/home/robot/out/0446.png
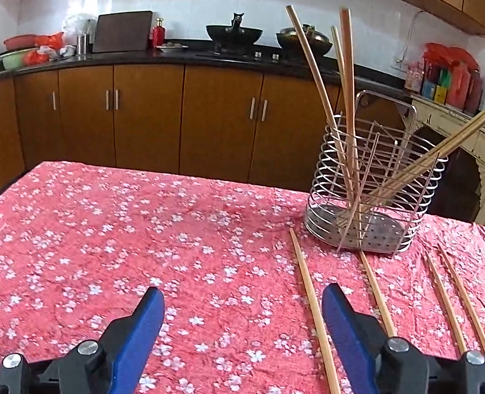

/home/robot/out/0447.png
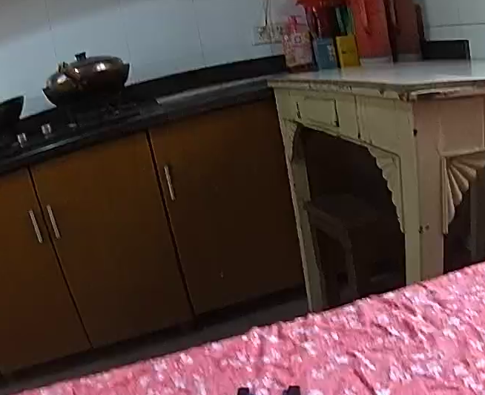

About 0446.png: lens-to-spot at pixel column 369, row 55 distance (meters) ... 1.59
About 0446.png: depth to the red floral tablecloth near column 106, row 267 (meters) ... 0.23
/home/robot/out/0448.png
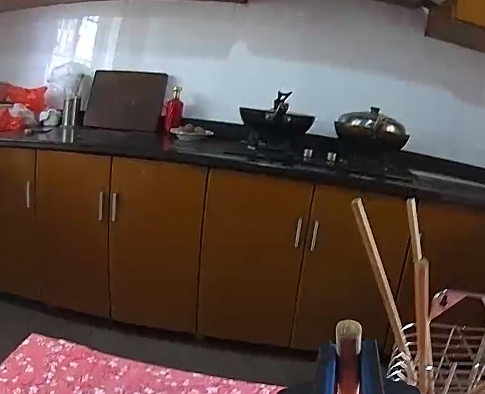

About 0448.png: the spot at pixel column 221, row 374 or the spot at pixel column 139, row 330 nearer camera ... spot at pixel column 221, row 374
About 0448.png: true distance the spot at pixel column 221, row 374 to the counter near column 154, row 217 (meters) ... 0.60
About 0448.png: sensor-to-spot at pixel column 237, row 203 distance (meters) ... 1.39
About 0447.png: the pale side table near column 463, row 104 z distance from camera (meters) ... 0.63
